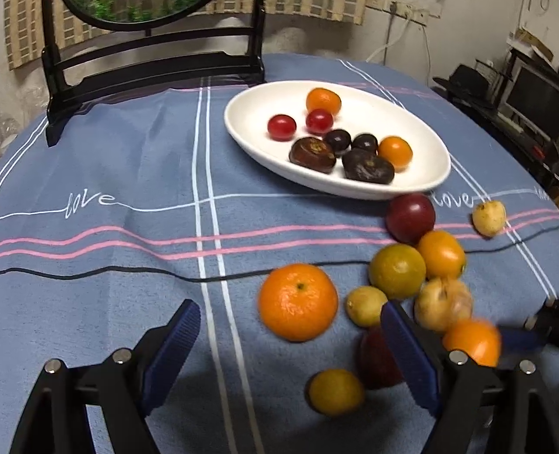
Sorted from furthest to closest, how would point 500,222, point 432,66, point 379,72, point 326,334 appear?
1. point 432,66
2. point 379,72
3. point 500,222
4. point 326,334

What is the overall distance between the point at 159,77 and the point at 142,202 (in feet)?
0.865

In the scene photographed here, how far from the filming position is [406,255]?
15.2 centimetres

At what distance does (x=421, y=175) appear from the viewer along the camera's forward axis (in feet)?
0.819

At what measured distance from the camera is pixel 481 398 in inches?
1.82

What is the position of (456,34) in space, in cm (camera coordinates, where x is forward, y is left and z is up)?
(86.2, -88.1, 98.1)

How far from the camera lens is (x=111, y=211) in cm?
18.1

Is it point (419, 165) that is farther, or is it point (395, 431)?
point (419, 165)

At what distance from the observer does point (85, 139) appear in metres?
0.271

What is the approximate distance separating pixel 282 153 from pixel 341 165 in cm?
5.9

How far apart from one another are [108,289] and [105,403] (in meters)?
0.118

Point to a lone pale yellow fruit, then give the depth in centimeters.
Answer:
[489, 218], 20.3 centimeters

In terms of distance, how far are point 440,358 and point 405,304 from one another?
10.2cm

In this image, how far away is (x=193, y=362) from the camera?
5.11 inches

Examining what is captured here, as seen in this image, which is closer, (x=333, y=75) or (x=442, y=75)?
(x=333, y=75)

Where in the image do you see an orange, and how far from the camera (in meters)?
(473, 339), 0.107 meters

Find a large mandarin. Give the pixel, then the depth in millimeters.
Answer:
(298, 302), 132 millimeters

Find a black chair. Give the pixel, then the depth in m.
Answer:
(150, 66), 0.331 m

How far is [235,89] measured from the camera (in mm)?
391

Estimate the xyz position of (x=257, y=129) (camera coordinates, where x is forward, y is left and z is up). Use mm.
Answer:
(282, 25, 108)

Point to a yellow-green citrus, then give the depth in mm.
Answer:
(397, 272), 148 mm

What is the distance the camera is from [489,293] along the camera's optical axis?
0.170 meters

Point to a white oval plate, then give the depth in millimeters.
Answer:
(421, 136), 295 millimeters
